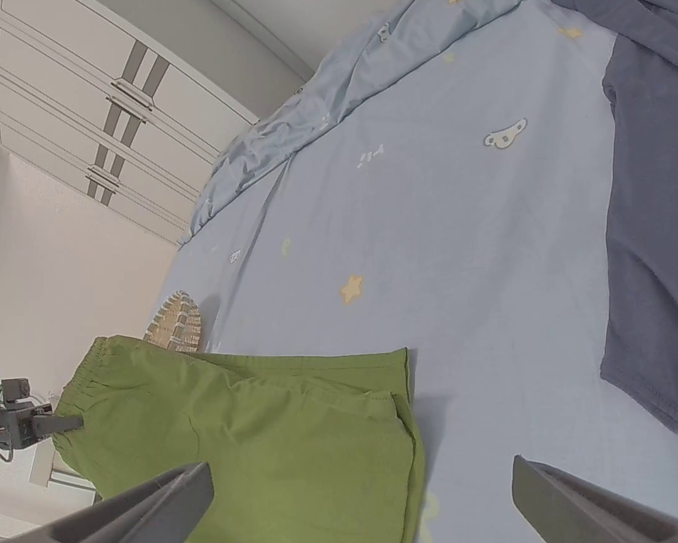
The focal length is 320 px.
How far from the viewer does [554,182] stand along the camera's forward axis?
9.45 inches

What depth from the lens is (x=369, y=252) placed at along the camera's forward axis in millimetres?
377

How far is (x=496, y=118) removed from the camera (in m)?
0.333

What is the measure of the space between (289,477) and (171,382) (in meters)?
0.229

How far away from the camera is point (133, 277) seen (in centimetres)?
258.9

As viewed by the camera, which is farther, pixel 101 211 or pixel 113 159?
pixel 101 211

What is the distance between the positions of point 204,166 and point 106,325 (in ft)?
7.009

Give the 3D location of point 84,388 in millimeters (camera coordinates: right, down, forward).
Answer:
(-366, 156, 376)

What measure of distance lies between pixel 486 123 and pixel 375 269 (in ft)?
0.700

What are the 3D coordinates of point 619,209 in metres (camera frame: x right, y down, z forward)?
(0.194, -0.048, 0.180)

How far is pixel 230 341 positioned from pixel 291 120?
0.574m

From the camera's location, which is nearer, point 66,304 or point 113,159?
point 113,159

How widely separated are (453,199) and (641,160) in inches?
6.96

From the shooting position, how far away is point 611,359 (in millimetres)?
147

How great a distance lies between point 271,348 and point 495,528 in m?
0.340

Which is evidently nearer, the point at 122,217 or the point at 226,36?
the point at 226,36

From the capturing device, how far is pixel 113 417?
1.183ft

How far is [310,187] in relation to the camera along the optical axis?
608 millimetres

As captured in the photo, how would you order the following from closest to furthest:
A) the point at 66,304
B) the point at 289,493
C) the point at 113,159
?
the point at 289,493
the point at 113,159
the point at 66,304

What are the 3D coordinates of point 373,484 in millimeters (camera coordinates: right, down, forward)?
(25, 160, 215)

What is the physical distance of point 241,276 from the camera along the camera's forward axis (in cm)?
64.2

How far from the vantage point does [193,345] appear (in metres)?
0.591

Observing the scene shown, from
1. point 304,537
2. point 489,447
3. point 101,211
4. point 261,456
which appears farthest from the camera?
point 101,211
